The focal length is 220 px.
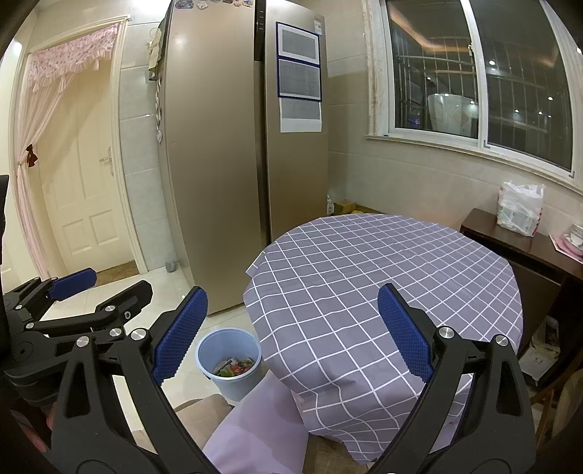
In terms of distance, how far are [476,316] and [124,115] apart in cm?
189.1

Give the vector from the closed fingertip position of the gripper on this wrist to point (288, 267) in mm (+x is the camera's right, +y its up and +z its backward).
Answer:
(-11, -41, -275)

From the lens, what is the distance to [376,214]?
2.127 feet

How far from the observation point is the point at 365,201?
162.0cm

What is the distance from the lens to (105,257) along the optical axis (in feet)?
4.674

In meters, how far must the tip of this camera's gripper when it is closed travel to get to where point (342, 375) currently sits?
0.157

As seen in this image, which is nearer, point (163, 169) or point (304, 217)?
point (163, 169)

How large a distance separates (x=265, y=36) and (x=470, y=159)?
124.2cm

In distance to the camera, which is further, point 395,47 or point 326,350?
point 395,47

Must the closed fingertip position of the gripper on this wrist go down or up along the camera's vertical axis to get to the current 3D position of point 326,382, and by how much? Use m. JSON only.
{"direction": "down", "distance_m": 0.140}

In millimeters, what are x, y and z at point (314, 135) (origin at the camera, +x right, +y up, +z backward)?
(117, 492, -1177)

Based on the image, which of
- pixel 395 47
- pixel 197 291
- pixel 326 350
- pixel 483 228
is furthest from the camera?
pixel 395 47

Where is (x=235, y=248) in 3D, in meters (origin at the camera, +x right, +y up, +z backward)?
(-0.291, -0.116, -1.096)

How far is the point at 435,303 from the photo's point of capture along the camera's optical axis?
289 mm

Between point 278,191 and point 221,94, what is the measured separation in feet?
1.841

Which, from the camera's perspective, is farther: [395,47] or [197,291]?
[395,47]

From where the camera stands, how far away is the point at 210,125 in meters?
0.831

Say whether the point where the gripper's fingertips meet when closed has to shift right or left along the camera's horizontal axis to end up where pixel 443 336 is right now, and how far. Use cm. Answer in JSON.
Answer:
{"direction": "right", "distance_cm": 5.4}

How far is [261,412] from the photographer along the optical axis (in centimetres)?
28.4

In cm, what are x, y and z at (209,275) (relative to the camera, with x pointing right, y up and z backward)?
(-42.0, -25.5, -105.0)

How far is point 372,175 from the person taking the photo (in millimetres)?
1509

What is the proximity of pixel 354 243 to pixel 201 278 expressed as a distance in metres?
0.831

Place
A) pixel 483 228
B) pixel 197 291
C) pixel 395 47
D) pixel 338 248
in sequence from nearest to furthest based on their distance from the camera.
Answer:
1. pixel 197 291
2. pixel 338 248
3. pixel 483 228
4. pixel 395 47

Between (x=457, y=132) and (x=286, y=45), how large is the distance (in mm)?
1133

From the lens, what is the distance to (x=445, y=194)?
1098 millimetres

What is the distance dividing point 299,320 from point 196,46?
1032 mm

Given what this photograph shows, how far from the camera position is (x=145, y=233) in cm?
142.2
